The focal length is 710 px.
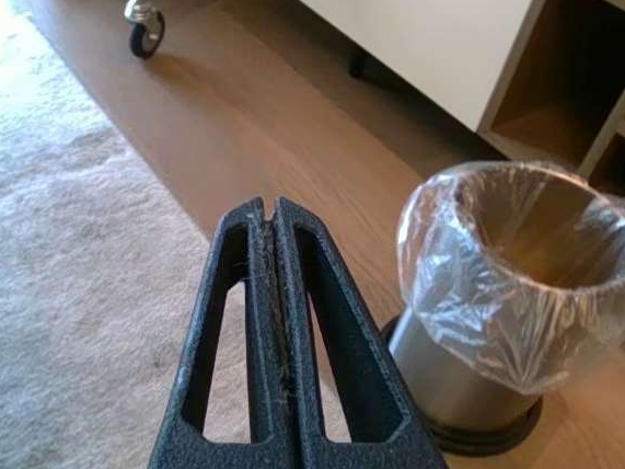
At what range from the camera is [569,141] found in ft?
3.99

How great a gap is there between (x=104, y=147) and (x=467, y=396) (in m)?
0.73

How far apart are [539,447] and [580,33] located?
624 millimetres

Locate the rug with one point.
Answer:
[76,273]

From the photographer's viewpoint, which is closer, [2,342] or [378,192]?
[2,342]

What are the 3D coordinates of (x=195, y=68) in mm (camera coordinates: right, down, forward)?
(-239, -334, 1461)

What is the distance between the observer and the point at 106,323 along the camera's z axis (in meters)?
0.96

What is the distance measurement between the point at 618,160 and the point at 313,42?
732mm

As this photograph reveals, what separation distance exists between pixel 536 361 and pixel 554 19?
0.60 m

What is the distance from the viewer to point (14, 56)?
1.38m

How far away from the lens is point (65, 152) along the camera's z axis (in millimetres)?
1203

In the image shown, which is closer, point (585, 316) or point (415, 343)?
point (585, 316)

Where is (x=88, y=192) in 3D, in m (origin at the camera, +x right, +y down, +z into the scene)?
(-0.366, -0.067, 1.145)

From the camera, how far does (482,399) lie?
2.900ft

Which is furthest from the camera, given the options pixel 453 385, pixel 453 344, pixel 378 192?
pixel 378 192

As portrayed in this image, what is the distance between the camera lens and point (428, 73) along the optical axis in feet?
4.25

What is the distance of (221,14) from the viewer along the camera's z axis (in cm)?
163.5

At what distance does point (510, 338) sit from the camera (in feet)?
2.30
